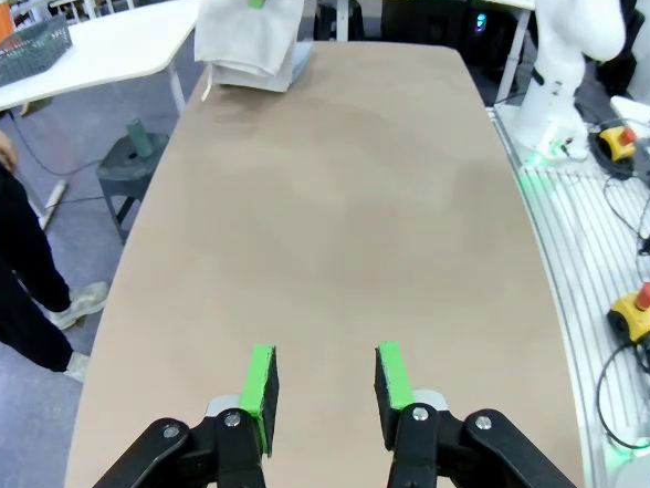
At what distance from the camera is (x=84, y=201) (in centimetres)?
182.4

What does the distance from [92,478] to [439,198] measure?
1.949ft

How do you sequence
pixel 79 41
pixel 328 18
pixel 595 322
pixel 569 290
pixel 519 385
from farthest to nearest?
pixel 328 18, pixel 79 41, pixel 569 290, pixel 595 322, pixel 519 385

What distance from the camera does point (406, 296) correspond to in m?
0.48

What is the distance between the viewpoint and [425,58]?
0.85 m

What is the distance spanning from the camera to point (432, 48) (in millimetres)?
884

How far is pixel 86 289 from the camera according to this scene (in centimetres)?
139.8

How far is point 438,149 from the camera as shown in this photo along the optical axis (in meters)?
0.65

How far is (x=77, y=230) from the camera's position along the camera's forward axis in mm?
1708

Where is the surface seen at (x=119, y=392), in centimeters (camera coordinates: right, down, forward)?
(-24.3, 17.3, 41.0)

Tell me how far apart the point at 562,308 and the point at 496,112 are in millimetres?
549

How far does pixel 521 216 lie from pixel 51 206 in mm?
2098

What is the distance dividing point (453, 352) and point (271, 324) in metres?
0.22

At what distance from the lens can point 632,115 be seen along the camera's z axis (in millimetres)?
920

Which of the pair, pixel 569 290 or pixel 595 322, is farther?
pixel 569 290

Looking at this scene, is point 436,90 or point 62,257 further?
point 62,257

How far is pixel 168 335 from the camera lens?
456 mm

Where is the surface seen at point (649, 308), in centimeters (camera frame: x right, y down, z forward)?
(56.4, 10.5, 52.9)

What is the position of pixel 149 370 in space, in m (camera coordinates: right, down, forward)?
(-0.208, 0.148, 0.428)

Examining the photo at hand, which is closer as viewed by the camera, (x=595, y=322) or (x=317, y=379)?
(x=317, y=379)

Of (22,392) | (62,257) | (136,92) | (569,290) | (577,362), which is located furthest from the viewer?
(136,92)

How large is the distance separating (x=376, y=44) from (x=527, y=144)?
43.3cm

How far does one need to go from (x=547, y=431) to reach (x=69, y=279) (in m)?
1.83
